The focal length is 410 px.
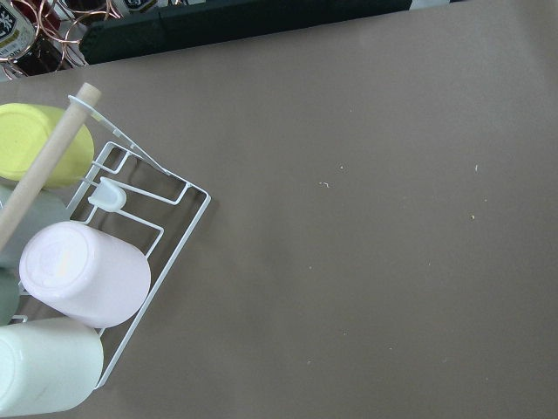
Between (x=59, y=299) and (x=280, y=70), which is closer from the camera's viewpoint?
(x=59, y=299)

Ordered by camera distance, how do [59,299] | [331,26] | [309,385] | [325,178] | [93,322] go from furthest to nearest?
[331,26] → [325,178] → [309,385] → [93,322] → [59,299]

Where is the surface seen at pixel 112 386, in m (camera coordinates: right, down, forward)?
(-0.170, 0.177, 0.411)

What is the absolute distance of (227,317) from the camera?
422mm

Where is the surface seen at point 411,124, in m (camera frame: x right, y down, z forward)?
(0.149, -0.098, 0.456)

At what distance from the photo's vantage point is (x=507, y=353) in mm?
408

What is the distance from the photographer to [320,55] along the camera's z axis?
47.5cm

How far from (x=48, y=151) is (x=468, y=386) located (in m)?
0.427

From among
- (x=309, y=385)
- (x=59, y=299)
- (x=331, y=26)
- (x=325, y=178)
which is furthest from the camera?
(x=331, y=26)

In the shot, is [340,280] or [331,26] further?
[331,26]

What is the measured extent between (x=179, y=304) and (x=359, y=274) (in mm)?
192

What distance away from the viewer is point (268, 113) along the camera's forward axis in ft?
1.520

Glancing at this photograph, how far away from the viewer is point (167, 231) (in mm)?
439

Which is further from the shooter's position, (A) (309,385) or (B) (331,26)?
(B) (331,26)

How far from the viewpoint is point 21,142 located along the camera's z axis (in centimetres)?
29.4

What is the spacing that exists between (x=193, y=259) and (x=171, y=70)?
0.736 feet

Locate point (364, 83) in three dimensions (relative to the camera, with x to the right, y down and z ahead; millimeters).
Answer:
(97, -148, 467)

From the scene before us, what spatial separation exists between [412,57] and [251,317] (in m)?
0.346

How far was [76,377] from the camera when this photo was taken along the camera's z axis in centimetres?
30.8

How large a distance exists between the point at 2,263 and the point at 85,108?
0.140 meters

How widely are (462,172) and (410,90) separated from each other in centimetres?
11.0

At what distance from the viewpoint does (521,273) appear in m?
0.422

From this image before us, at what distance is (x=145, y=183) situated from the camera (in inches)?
17.73
